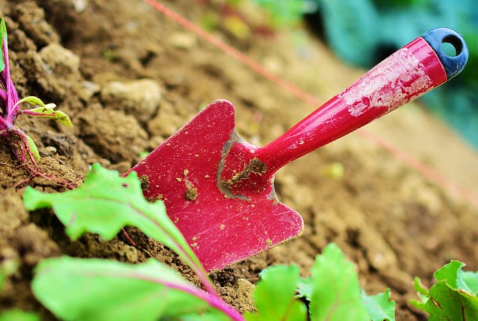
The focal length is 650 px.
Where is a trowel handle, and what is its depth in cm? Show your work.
Position in the image: (373, 96)
Endpoints: (261, 160), (463, 40)
Span in the image = √((463 − 261)² + (160 − 40)²) = 235 px
Actual span ≈ 14.4 cm
Distance = focal length × actual span ÷ span in the image = 650 × 14.4 ÷ 235 = 39.8 cm
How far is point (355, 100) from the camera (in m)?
0.40
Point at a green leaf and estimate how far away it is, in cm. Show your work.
Position in the image: (111, 210)
Endpoints: (28, 186), (203, 269)
Span in the image = √((203 − 28)² + (269 − 186)²) = 194 px
Actual span ≈ 10.2 cm
Distance = focal length × actual span ÷ span in the image = 650 × 10.2 ÷ 194 = 34.2 cm
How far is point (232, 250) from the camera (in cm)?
41.1
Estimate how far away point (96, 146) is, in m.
0.50
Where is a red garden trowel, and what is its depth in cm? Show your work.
Position in the image: (245, 172)
Endpoints: (170, 218), (463, 42)
Span in the image = √((463 − 170)² + (218 − 42)²) = 342 px
Actual span ≈ 22.0 cm
Distance = focal length × actual span ÷ span in the image = 650 × 22.0 ÷ 342 = 41.8 cm
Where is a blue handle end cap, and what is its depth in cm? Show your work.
Position in the image: (445, 58)
Endpoints: (435, 28), (461, 70)
Span in the image = √((461 − 435)² + (70 − 28)²) = 49 px
Actual span ≈ 3.0 cm
Distance = focal length × actual span ÷ span in the image = 650 × 3.0 ÷ 49 = 39.8 cm
